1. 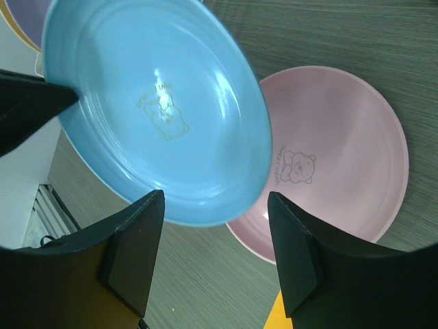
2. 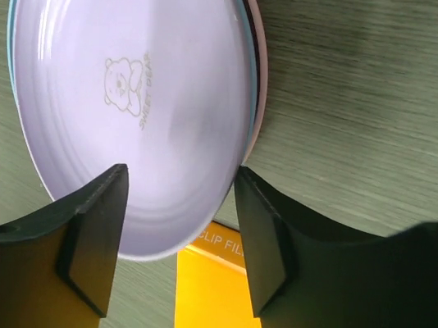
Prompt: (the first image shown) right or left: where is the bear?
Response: right

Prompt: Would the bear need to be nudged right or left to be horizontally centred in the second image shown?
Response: right

